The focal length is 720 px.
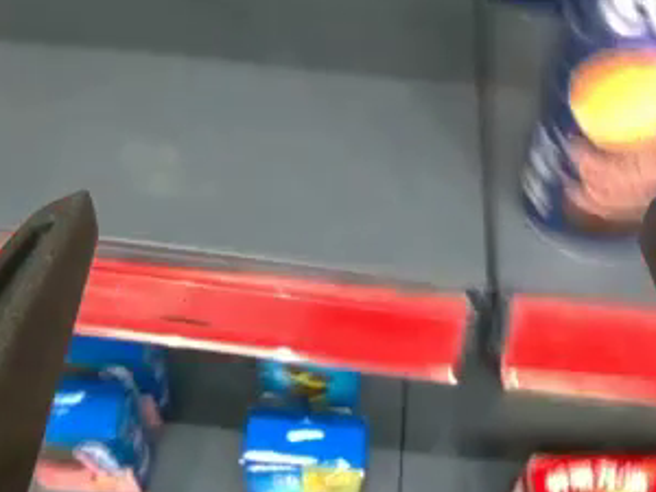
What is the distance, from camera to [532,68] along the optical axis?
0.43m

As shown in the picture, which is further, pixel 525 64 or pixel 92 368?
pixel 92 368

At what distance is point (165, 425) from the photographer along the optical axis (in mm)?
710

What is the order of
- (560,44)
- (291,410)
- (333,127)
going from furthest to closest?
(291,410) → (333,127) → (560,44)

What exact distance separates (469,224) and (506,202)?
0.03 meters

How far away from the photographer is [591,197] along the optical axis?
33.5 centimetres

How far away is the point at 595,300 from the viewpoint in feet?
1.11

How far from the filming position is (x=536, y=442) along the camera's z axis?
2.390 ft

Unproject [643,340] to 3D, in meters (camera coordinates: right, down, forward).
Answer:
(0.151, 0.045, 0.342)

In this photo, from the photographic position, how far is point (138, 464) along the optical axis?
62.2 centimetres

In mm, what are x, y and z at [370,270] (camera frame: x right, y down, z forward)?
(20, 11, 337)

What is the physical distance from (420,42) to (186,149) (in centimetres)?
16.5

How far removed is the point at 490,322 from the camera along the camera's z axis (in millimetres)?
354

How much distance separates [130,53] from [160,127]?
0.07 metres

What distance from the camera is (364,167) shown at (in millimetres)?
374

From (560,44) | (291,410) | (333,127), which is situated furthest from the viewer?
(291,410)

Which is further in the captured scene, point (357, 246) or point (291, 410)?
point (291, 410)

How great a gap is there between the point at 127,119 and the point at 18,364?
1.032 feet

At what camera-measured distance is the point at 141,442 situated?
628mm

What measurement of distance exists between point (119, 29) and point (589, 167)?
0.935 feet

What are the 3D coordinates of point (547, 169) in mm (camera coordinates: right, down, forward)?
(103, -36, 336)

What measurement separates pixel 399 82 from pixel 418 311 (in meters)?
0.15
